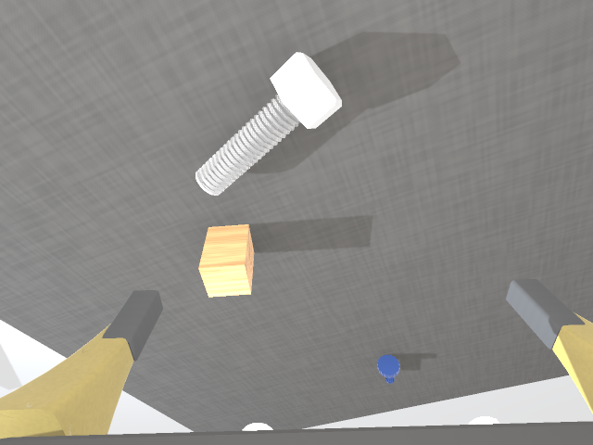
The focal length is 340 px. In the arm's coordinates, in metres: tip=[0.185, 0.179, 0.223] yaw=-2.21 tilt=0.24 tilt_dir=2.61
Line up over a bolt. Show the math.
Bolt: at (273, 121)
Where the gripper would land: (305, 116)
Error right in the picture: about -0.017 m
Error up in the picture: about 0.008 m
Picture right, in the arm's axes = (cos(yaw), sin(yaw)) = (cos(-2.21), sin(-2.21)) = (-0.597, -0.803)
Picture up, in the arm's axes = (-sin(yaw), cos(yaw)) = (0.803, -0.597)
Move = error right * picture right + error up * picture up = -0.017 * (-0.597, -0.803) + 0.008 * (0.803, -0.597) = (0.017, 0.009) m
New position = tip + move = (0.185, 0.179) + (0.017, 0.009) = (0.202, 0.188) m
Distance to move = sqrt(0.017^2 + 0.009^2) = 0.019 m
Lined up before the move (within 0.02 m)? 0.019 < 0.02, so yes
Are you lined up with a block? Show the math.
Block: at (227, 260)
Where the gripper would land: (305, 116)
Error right in the picture: about -0.055 m
Error up in the picture: about -0.079 m
Picture right, in the arm's axes = (cos(yaw), sin(yaw)) = (cos(-2.21), sin(-2.21)) = (-0.597, -0.803)
Picture up, in the arm's axes = (-sin(yaw), cos(yaw)) = (0.803, -0.597)
Move = error right * picture right + error up * picture up = -0.055 * (-0.597, -0.803) + (-0.079) * (0.803, -0.597) = (-0.031, 0.091) m
New position = tip + move = (0.185, 0.179) + (-0.031, 0.091) = (0.154, 0.270) m
Distance to move = sqrt((-0.031)^2 + 0.091^2) = 0.096 m
Lined up (within 0.02 m)? 0.096 >= 0.02, so no
